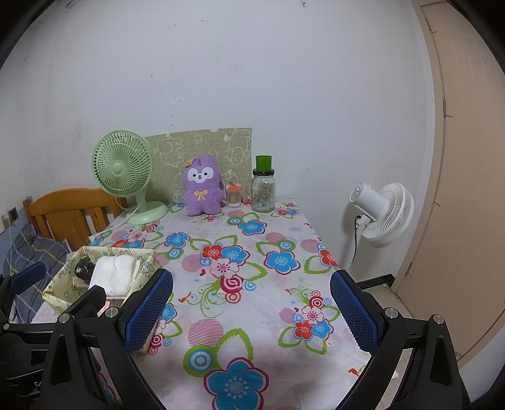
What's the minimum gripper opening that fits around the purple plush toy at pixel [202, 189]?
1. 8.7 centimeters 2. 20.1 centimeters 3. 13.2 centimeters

3

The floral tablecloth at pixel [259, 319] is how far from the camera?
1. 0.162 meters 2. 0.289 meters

2

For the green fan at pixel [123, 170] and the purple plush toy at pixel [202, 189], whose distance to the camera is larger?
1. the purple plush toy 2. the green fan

1

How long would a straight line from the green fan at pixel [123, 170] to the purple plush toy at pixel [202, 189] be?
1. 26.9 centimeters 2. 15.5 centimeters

1

